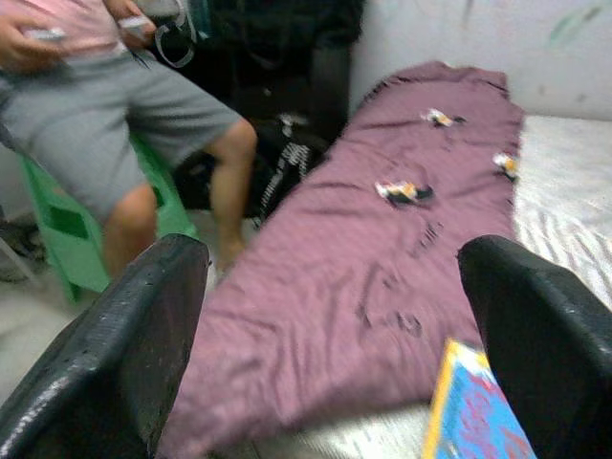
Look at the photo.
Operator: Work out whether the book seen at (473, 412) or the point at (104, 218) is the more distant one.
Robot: The point at (104, 218)
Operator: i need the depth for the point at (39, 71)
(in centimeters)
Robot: About 80.6 centimeters
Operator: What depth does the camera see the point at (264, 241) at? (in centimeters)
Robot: About 73.0 centimeters
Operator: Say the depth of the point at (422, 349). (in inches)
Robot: About 18.4 inches
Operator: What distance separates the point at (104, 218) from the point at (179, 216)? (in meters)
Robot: About 0.384 meters
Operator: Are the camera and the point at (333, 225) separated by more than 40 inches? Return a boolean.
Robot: False
